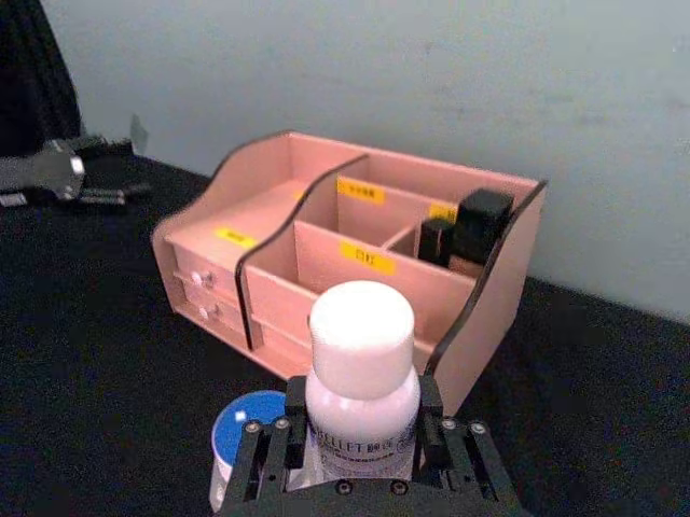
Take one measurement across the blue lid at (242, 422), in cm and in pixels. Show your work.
Physical size ~ 4.8 cm
Opposite edges: (214, 450), (275, 391)
Size in the image = sqrt((275 - 214)**2 + (450 - 391)**2) = 85 px
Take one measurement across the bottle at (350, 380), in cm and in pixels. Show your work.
Physical size ~ 3.7 cm
Opposite edges: (307, 382), (418, 379)
Size in the image = sqrt((418 - 307)**2 + (382 - 379)**2) = 111 px
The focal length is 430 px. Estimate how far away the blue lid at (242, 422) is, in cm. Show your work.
Distance = focal length * physical size / size in the image = 430 * 4.8 / 85 = 24.3 cm
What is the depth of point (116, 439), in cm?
29.9
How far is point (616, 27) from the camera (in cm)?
33.7
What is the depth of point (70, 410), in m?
0.321
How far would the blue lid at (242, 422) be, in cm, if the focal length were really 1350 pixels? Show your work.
Distance = focal length * physical size / size in the image = 1350 * 4.8 / 85 = 76.2 cm
